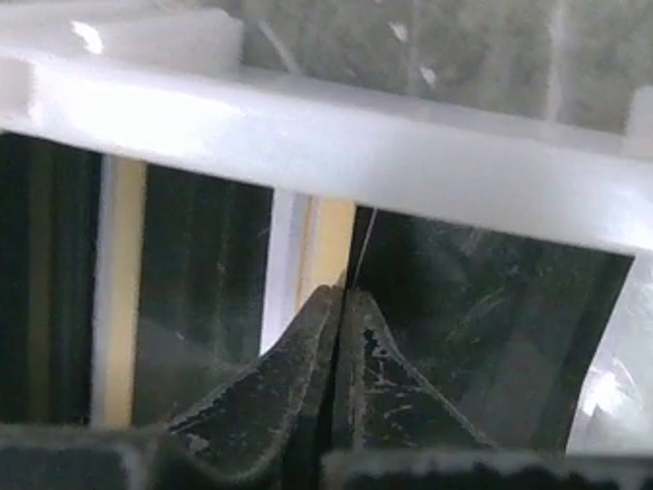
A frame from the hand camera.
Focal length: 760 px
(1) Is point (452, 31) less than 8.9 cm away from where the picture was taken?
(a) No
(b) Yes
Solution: a
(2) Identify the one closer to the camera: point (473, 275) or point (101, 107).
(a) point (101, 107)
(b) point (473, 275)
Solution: a
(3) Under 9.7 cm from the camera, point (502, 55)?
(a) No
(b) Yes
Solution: a
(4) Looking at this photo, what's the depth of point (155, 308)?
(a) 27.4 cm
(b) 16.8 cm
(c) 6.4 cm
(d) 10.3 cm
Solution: b
